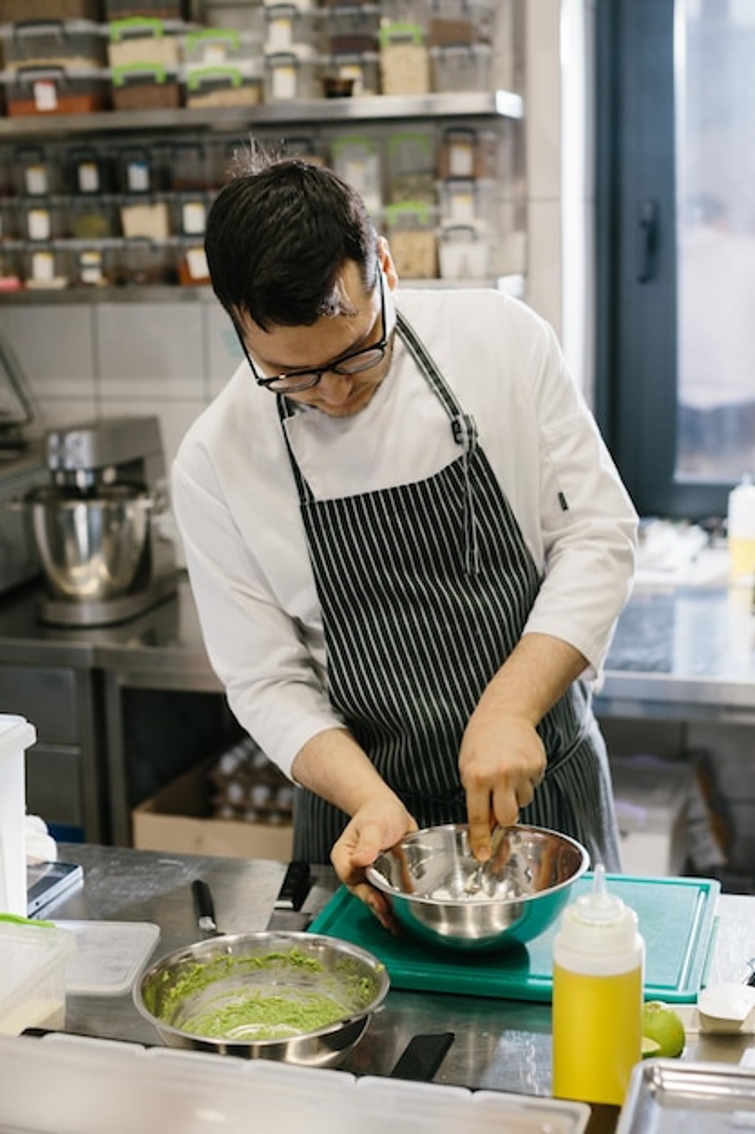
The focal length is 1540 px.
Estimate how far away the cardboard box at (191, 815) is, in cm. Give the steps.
Edges: (131, 815), (292, 829)
Real size ≈ 32.5 cm
Apparent size = √((292 - 131)² + (829 - 815)²) = 162 px
Depth = focal length · real size / apparent size = 1540 · 32.5 / 162 = 309.0 cm
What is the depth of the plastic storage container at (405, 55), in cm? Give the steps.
Edges: (405, 23), (405, 95)
Real size ≈ 14.5 cm
Apparent size = 95 - 23 = 72 px
Depth = focal length · real size / apparent size = 1540 · 14.5 / 72 = 310.1 cm
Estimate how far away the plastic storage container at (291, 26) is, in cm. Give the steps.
Edges: (264, 26), (319, 26)
Real size ≈ 11.1 cm
Apparent size = 319 - 264 = 55 px
Depth = focal length · real size / apparent size = 1540 · 11.1 / 55 = 310.8 cm
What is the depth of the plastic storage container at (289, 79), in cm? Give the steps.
Edges: (264, 77), (319, 77)
Real size ≈ 11.2 cm
Apparent size = 319 - 264 = 55 px
Depth = focal length · real size / apparent size = 1540 · 11.2 / 55 = 313.6 cm
